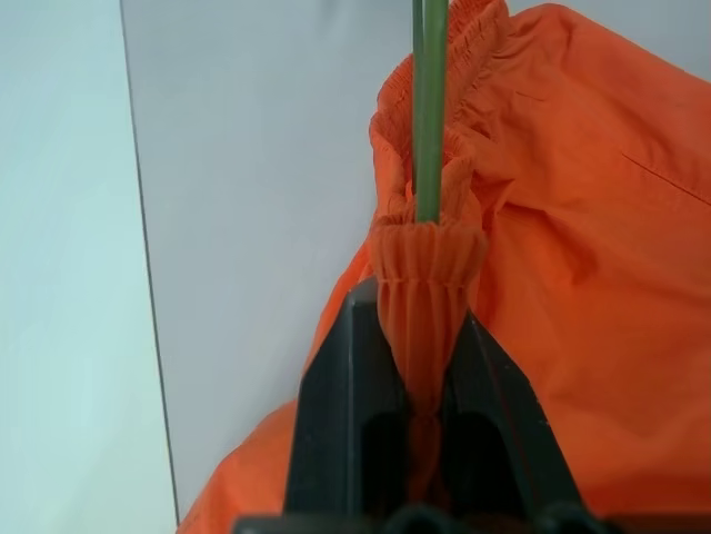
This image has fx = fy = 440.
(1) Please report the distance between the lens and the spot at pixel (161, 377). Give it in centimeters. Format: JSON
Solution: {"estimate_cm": 28.3}
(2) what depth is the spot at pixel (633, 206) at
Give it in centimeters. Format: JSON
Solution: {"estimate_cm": 17.8}
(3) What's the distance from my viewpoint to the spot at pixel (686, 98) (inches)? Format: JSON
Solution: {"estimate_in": 7.3}
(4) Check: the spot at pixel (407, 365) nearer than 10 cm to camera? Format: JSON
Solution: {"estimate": true}
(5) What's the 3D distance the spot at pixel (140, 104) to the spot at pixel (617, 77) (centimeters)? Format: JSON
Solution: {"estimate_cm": 33.1}
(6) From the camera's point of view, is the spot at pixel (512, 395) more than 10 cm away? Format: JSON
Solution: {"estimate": false}
